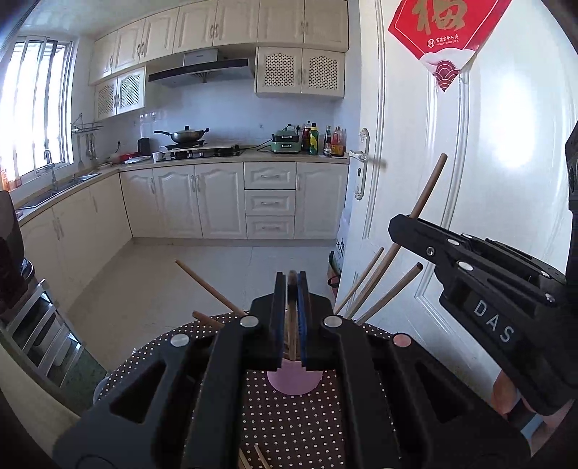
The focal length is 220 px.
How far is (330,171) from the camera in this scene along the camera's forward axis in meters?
1.70

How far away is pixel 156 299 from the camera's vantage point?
122.9 cm

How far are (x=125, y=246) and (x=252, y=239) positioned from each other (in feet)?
4.23

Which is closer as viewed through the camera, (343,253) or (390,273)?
(390,273)

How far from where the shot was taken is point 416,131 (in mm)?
447

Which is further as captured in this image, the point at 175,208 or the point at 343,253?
the point at 175,208

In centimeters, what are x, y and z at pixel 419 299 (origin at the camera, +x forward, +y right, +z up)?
(46.6, 31.7, -18.9)

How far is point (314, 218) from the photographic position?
73.56 inches

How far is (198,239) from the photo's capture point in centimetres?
189.7

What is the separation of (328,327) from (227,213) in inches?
71.35

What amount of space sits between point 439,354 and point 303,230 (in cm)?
158.7

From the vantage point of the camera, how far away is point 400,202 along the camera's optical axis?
552 millimetres

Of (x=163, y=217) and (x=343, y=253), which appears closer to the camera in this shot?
(x=343, y=253)

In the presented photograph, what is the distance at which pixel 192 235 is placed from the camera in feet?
6.17

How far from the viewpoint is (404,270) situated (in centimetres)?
53.8

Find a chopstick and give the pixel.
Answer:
(292, 285)

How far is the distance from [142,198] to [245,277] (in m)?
1.19

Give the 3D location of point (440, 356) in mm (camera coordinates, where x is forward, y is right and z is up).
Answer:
(352, 337, -302)
